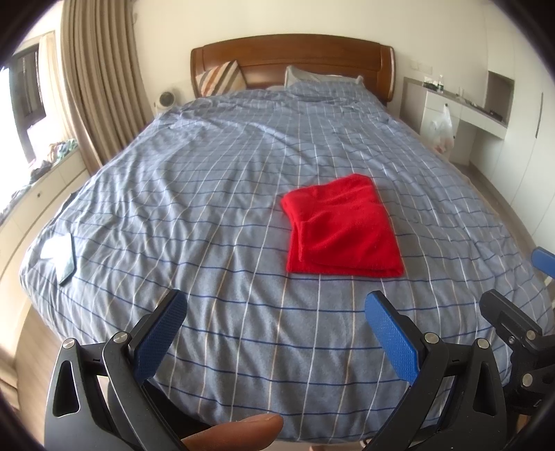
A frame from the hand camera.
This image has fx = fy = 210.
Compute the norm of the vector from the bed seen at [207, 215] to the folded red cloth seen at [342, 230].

26.5 centimetres

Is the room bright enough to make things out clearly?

Yes, the room is well lit, with daylight coming in on the left.

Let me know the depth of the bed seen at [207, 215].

42.3 centimetres

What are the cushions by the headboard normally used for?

They are normally used to support someone's head while resting or sleeping.

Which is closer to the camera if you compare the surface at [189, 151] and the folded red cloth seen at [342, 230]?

the folded red cloth seen at [342, 230]

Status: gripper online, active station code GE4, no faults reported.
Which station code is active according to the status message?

Station code GE4.

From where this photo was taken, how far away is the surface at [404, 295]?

26.5 centimetres

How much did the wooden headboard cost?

I can't tell its price from a photo.

